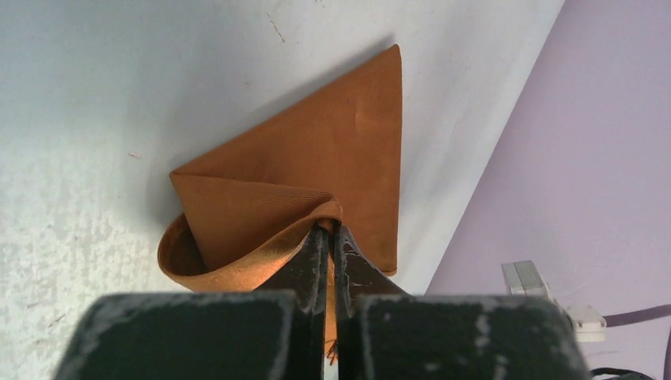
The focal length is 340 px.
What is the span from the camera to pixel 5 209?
4.12 inches

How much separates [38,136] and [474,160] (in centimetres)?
51.4

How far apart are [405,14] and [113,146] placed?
7.29 inches

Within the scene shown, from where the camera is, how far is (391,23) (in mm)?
210

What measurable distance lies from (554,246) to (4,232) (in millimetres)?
680

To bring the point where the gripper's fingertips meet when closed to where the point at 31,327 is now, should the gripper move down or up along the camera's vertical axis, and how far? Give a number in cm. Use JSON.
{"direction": "down", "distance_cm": 3.3}

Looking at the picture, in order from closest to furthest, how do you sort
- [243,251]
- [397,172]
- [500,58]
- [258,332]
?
[258,332] < [243,251] < [397,172] < [500,58]

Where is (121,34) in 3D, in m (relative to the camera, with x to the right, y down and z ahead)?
(-0.069, -0.050, 0.107)

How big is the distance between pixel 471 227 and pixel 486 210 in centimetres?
4.4

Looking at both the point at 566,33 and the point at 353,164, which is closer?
the point at 353,164

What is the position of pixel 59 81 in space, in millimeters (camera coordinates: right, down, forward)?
(-83, -33, 101)

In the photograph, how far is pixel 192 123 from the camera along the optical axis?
0.140 metres

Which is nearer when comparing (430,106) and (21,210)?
(21,210)

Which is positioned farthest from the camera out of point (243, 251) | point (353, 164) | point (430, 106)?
point (430, 106)

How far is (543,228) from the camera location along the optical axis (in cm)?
58.8

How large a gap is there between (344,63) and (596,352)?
663mm

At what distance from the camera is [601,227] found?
53.8cm

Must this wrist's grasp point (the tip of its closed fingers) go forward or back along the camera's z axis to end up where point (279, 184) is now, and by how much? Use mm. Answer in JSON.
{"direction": "forward", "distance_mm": 35}

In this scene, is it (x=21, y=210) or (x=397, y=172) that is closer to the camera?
(x=21, y=210)

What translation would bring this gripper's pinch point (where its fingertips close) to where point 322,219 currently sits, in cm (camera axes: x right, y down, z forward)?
(-0.4, -0.7, -1.3)

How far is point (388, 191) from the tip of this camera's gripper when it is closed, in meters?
0.146

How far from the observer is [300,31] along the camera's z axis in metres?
0.160

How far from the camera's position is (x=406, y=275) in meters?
0.516

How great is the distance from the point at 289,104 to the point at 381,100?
0.073 meters

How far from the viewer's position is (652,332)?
0.518m

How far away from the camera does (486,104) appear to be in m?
0.436

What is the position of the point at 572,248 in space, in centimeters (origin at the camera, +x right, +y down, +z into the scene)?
(39.6, 9.5, 56.7)
